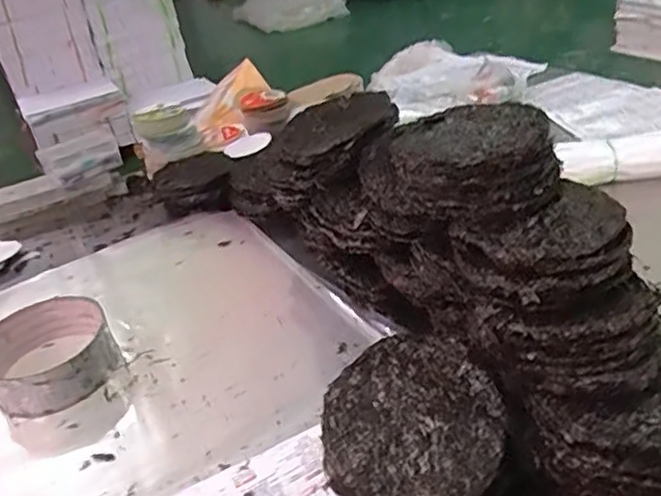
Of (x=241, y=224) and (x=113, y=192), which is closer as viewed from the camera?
(x=241, y=224)

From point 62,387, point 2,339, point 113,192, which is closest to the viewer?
point 62,387

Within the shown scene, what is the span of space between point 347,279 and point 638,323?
52.5 centimetres

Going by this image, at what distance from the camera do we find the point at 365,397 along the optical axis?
2.347 feet

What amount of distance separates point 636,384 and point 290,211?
78.4 centimetres

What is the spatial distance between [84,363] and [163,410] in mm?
144

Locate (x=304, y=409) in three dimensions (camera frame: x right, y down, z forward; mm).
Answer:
(-38, 239, 943)

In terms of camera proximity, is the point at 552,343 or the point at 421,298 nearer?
the point at 552,343

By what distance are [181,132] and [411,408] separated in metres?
1.086

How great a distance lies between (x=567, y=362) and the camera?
0.692m

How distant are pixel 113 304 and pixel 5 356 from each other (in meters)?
0.198

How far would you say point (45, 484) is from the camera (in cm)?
88.2

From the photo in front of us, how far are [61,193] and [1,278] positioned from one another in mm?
274

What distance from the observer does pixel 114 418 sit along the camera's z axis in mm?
994

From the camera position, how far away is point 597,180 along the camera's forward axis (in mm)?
1335

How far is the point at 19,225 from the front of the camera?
1544 mm

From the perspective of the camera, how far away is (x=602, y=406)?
69.2 centimetres

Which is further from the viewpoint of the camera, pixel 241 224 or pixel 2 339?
pixel 241 224

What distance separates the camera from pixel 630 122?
1.616m

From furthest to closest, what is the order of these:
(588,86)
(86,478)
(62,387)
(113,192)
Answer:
(588,86) > (113,192) > (62,387) > (86,478)

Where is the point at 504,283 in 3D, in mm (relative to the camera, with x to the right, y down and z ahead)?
(199, 41, 721)

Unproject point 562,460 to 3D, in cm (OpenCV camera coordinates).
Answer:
(24.8, 22.6, 67.2)

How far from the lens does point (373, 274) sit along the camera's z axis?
1.073 meters
